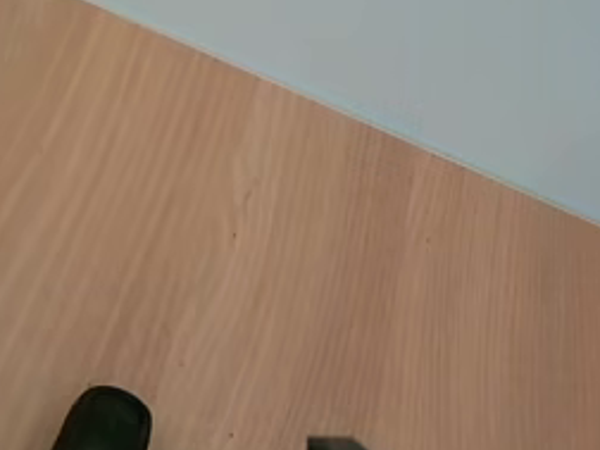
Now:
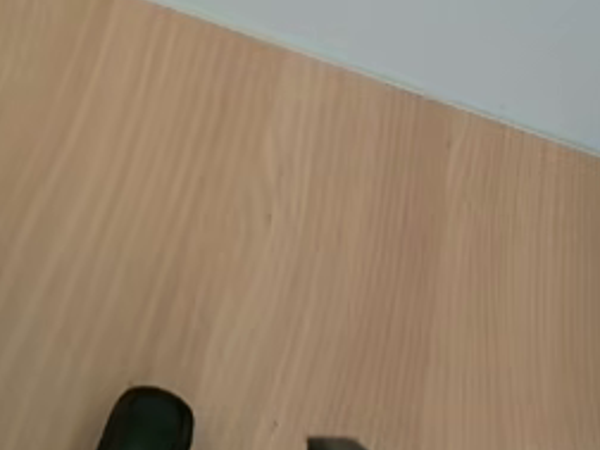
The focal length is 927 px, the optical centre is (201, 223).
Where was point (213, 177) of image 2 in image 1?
[182, 192]
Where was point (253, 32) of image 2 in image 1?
[229, 59]
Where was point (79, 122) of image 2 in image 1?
[55, 129]
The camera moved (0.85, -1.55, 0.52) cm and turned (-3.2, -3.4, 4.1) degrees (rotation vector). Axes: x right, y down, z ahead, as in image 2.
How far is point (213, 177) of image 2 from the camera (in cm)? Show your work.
In image 1: (182, 192)
Lens distortion: small
Without the rotation = (182, 192) rotated by (3.2, 3.4, -4.1) degrees = (233, 139)
Disparity in y = 139 - 177 = -38 px
Pixels from centre = 139 - 223 = -84 px
Depth = (focal length * move down - pixels from centre * move ahead) / disparity = (927 * (-1.55) - (-84) * 0.52) / (-38) = (-1436.85 - (-43.68)) / (-38) = -1393.17 / (-38) = 36.7 cm
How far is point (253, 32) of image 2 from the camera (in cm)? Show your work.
In image 1: (229, 59)
Lens distortion: small
Without the rotation = (229, 59) rotated by (3.2, 3.4, -4.1) degrees = (271, 1)
Disparity in y = 1 - 32 = -31 px
Pixels from centre = 1 - 223 = -222 px
Depth = (focal length * move down - pixels from centre * move ahead) / disparity = (927 * (-1.55) - (-222) * 0.52) / (-31) = (-1436.85 - (-115.44)) / (-31) = -1321.41 / (-31) = 42.6 cm
